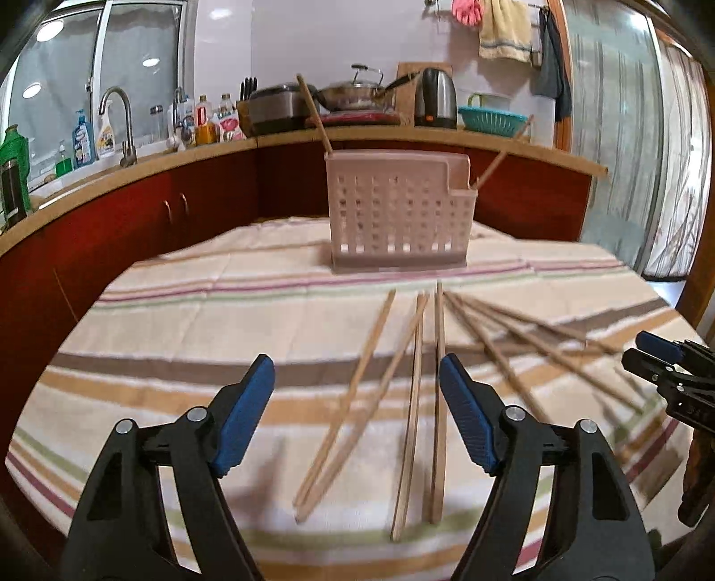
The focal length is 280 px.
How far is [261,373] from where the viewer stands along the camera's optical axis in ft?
0.324

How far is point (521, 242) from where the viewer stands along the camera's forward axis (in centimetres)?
43.4

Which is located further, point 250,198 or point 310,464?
point 250,198

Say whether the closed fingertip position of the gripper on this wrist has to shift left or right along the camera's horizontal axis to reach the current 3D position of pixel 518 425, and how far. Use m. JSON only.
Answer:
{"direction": "right", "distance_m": 0.048}

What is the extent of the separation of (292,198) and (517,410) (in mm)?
974

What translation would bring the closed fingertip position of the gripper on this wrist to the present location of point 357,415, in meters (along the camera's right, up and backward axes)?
(0.000, -0.054, -0.049)

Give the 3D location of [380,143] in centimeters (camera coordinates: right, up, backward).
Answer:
(6.5, 41.2, -70.4)

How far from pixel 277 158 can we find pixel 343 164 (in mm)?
727

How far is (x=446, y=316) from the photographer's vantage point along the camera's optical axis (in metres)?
0.272

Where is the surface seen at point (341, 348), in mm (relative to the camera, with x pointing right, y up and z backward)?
(-14, -52, -237)

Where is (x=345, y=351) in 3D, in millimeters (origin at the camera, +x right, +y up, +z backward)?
(-11, -54, -234)

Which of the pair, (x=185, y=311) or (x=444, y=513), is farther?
(x=185, y=311)

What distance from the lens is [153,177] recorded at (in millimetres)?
537

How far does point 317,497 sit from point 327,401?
7.4cm

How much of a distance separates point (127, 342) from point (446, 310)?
0.363 m

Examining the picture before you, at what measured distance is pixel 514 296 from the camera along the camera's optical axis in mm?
296

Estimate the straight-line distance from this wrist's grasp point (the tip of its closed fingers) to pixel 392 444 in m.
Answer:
0.077

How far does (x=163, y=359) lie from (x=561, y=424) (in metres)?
0.358

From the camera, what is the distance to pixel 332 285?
1.063 ft

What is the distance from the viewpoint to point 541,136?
748mm

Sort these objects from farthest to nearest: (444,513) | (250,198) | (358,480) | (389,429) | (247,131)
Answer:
(247,131)
(250,198)
(389,429)
(358,480)
(444,513)

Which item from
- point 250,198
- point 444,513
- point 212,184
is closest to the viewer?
point 444,513

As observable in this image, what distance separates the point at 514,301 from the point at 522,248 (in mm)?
179

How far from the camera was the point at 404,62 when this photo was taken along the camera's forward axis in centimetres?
95.1

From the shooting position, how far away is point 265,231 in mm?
529

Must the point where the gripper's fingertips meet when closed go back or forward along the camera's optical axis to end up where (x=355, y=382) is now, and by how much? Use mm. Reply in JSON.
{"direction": "forward", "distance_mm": 73}

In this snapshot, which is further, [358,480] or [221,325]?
[221,325]
